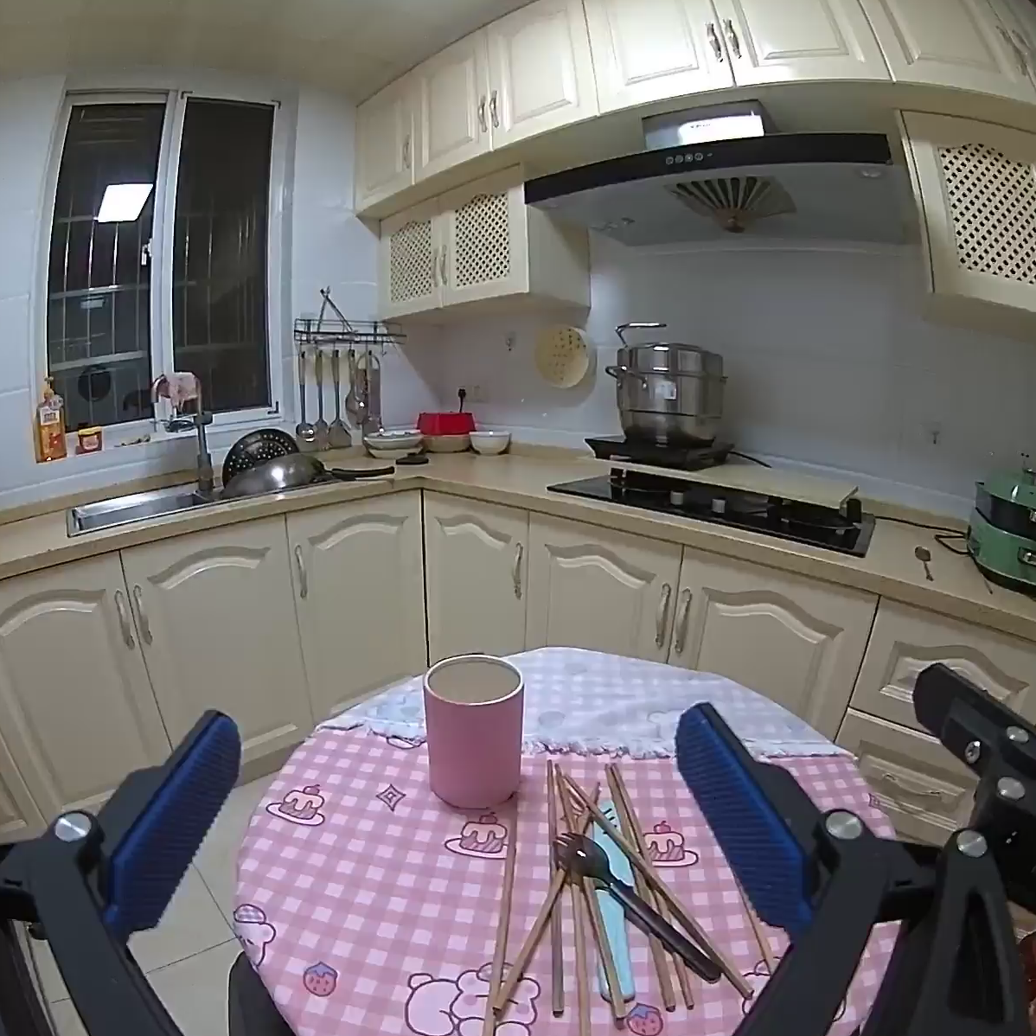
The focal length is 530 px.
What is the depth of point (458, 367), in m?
2.110
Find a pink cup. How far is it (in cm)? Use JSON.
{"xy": [468, 766], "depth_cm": 40.5}
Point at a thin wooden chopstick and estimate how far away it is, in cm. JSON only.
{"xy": [506, 886], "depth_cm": 33.0}
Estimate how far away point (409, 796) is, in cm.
43.3
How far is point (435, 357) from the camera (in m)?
2.143
